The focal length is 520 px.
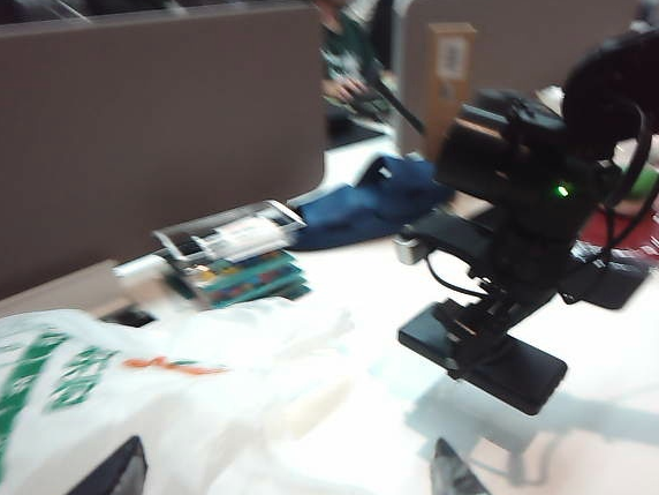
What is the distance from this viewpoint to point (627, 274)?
0.68m

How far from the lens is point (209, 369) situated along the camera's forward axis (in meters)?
0.33

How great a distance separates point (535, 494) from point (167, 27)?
2.166ft

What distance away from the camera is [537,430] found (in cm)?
46.7

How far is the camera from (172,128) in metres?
0.73

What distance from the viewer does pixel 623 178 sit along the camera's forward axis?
1.064ft

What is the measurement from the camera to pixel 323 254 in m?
0.79

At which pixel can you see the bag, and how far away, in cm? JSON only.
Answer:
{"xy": [166, 420], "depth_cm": 28.4}

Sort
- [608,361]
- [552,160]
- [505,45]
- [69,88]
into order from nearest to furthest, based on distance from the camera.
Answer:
1. [552,160]
2. [608,361]
3. [69,88]
4. [505,45]

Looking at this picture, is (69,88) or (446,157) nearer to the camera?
(446,157)

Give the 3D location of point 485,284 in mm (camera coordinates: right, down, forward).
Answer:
(123, 29, 412)

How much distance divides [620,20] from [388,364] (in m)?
1.28

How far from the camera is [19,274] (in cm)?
64.9

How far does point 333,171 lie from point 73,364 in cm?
84.2

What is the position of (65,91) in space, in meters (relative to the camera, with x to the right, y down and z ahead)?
(-0.309, -0.182, 0.621)

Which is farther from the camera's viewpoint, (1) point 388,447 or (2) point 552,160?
(1) point 388,447

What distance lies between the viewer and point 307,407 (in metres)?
0.51

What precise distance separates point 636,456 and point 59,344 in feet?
1.52
